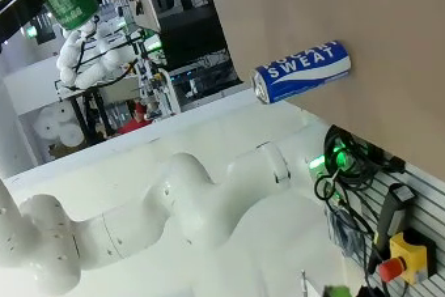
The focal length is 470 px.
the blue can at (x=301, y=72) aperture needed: 5.3 cm
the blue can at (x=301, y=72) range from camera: 59.9 cm
